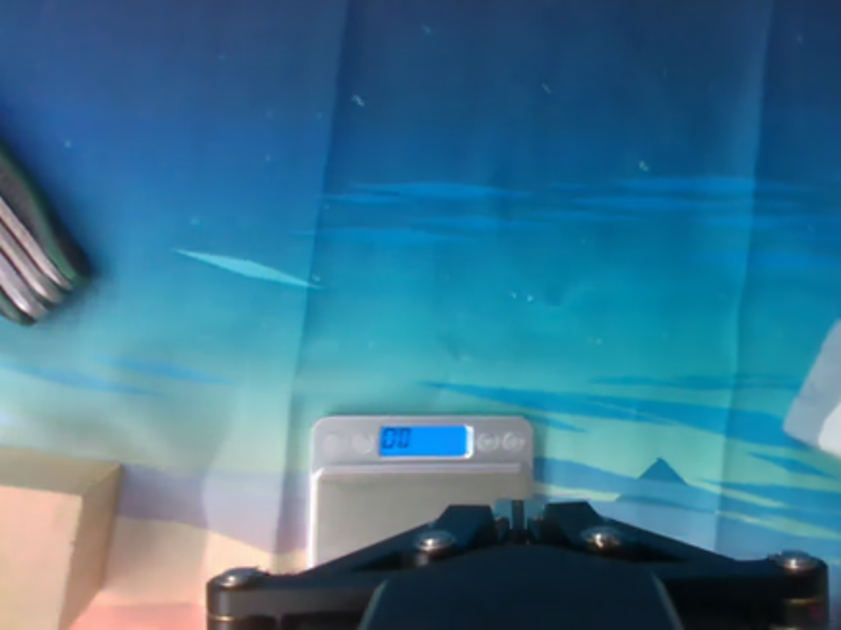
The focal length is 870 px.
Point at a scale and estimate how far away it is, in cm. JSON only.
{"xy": [398, 466], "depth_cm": 41.3}
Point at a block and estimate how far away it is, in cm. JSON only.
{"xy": [10, 534], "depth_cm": 33.8}
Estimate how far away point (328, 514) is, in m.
0.405
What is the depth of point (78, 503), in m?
0.344
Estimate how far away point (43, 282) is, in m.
0.378
